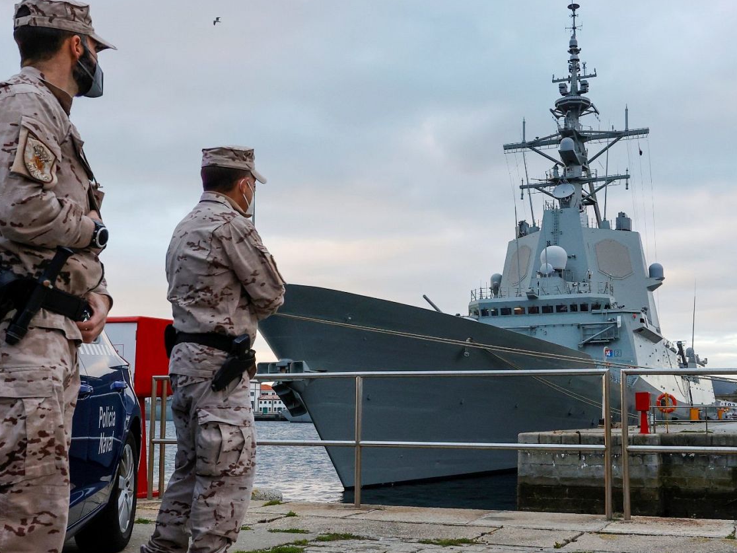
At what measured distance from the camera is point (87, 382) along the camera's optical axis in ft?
10.5

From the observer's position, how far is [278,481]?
67.6 feet

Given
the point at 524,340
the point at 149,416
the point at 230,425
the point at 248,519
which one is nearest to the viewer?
the point at 230,425

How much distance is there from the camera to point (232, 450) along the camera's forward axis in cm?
272

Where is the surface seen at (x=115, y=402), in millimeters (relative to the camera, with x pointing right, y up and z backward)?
(-1052, -528, -3650)

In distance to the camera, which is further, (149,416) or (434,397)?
(434,397)

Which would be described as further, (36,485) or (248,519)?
(248,519)

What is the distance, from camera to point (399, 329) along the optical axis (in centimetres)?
1499

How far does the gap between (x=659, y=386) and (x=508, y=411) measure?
22.3ft

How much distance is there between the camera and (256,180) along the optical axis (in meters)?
3.10

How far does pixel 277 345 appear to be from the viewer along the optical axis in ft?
48.7

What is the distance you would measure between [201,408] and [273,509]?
2949mm

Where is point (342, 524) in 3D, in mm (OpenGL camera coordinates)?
(-145, -1391, -4807)

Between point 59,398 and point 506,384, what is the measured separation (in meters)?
14.7

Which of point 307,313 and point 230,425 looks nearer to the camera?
point 230,425

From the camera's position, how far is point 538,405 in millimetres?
16783

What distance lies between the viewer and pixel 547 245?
2304cm

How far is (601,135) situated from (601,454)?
14249mm

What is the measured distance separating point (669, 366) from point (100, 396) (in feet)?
70.4

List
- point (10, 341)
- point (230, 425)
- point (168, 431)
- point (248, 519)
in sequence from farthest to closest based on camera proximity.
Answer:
1. point (168, 431)
2. point (248, 519)
3. point (230, 425)
4. point (10, 341)

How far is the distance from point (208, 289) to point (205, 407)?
39cm

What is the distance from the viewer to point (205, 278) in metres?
2.86

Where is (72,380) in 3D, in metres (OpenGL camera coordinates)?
(-0.71, -0.25, -2.10)
